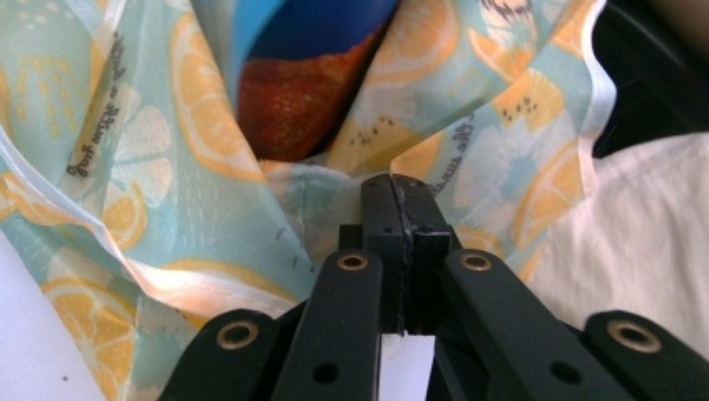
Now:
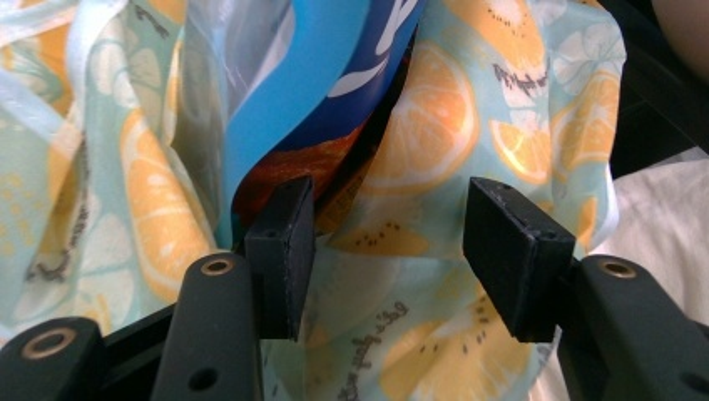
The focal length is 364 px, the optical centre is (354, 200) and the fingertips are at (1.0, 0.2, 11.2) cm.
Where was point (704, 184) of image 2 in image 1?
[692, 154]
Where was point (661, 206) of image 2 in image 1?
[650, 173]
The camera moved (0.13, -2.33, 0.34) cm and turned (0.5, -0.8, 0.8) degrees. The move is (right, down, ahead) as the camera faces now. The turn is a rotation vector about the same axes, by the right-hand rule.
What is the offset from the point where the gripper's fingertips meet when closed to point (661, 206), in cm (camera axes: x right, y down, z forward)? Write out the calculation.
Match in image 1: (650, 173)
Lens distortion: small
Corrected for the turn = (650, 173) rotated by (-0.5, 0.8, -0.8) degrees = (658, 172)
Parallax in y = 172 - 206 = -34 px
Pixels from centre = 172 - 200 = -28 px
Depth = (focal length * move down - pixels from centre * move ahead) / parallax = (364 * (-2.33) - (-28) * 0.34) / (-34) = (-848.12 - (-9.52)) / (-34) = -838.6 / (-34) = 24.7 cm
Right of the camera ≈ 21.1 cm
Down from the camera ≈ 0.4 cm
From the fingertips = (right, down, depth) - fingertips = (21.1, 0.4, 24.7) - (1.0, 0.2, 11.2) = (20.1, 0.2, 13.5) cm
Between the fingers? no
